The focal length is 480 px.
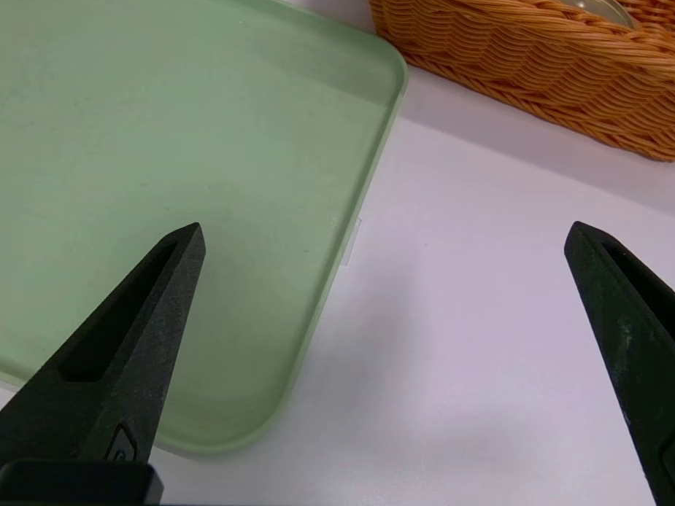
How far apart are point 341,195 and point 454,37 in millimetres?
117

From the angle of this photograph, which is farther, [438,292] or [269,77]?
[269,77]

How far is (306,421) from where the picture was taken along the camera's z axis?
0.704 feet

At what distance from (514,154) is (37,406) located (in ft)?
0.966

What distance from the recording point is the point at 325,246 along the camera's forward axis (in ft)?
0.830

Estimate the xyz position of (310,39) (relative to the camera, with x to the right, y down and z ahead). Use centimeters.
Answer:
(-1.8, -14.3, 31.8)

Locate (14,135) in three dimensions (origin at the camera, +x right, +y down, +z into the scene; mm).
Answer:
(-175, -64, 258)

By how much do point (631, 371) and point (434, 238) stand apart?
182 millimetres

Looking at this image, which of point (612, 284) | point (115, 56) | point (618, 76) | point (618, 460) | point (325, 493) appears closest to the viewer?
point (612, 284)

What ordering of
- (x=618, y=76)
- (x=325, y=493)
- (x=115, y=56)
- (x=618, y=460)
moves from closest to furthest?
(x=325, y=493)
(x=618, y=460)
(x=618, y=76)
(x=115, y=56)

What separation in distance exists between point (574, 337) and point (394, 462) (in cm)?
11.9

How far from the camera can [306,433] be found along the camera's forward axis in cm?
21.2

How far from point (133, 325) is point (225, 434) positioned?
14.1 cm

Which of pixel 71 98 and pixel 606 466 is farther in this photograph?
pixel 71 98

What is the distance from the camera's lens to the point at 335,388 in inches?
8.77

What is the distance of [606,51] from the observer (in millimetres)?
230

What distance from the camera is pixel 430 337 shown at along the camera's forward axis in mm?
240

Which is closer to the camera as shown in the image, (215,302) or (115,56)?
(215,302)

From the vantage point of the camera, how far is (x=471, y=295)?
254mm

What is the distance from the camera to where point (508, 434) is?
224 millimetres

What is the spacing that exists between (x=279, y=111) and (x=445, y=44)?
0.359 ft

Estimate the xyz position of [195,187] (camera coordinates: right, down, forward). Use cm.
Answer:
(-7.7, -3.5, 25.9)

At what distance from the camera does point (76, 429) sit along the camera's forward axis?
2.48 inches
